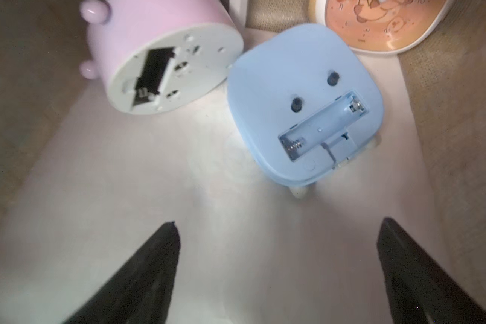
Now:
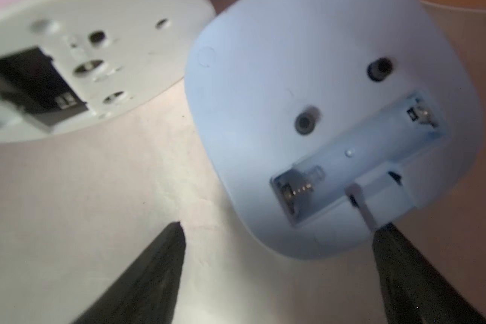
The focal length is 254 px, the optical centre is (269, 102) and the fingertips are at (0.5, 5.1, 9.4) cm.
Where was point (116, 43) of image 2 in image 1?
[200, 54]
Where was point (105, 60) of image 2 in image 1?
[188, 64]
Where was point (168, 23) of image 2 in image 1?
[223, 50]
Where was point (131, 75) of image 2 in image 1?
[191, 78]
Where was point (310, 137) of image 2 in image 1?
[299, 113]
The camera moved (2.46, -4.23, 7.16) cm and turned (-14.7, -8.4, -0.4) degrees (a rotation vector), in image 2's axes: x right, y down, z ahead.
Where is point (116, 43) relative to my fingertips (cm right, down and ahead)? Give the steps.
In image 1: (200, 54)
Lens distortion: small
Corrected for the turn = (200, 54) rotated by (14.7, 8.4, 0.4) degrees = (235, -16)
Disparity in x = 235 − 116 = 119 px
Pixels from centre = 235 − 269 = -34 px
Depth = (focal length × move right − pixels from centre × move ahead) ÷ disparity = (254 × 2.46 − (-34) × 7.16) ÷ 119 = (624.84 − (-243.44)) ÷ 119 = 868.28 ÷ 119 = 7.3 cm
Right of the camera = (x − centre x) × depth ÷ focal length = (116 − 269) × 7.3 ÷ 254 = -4.4 cm
Down from the camera = (y − centre y) × depth ÷ focal length = (43 − 102) × 7.3 ÷ 254 = -1.7 cm
Offset = (right, down, depth) − fingertips = (-4.4, -1.7, 7.3) − (0.5, 5.1, 9.4) = (-4.9, -6.8, -2.1) cm
Between the fingers? no
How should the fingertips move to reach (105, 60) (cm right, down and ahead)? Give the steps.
In image 1: (188, 64)
Lens distortion: small
Corrected for the turn = (188, 64) rotated by (14.7, 8.4, 0.4) degrees = (224, -5)
Disparity in x = 224 − 105 = 119 px
Pixels from centre = 224 − 269 = -45 px
Depth = (focal length × move right − pixels from centre × move ahead) ÷ disparity = (254 × 2.46 − (-45) × 7.16) ÷ 119 = (624.84 − (-322.2)) ÷ 119 = 947.04 ÷ 119 = 8.0 cm
Right of the camera = (x − centre x) × depth ÷ focal length = (105 − 269) × 8.0 ÷ 254 = -5.2 cm
Down from the camera = (y − centre y) × depth ÷ focal length = (60 − 102) × 8.0 ÷ 254 = -1.3 cm
Offset = (right, down, depth) − fingertips = (-5.2, -1.3, 8.0) − (0.5, 5.1, 9.4) = (-5.7, -6.4, -1.4) cm
Between the fingers? no
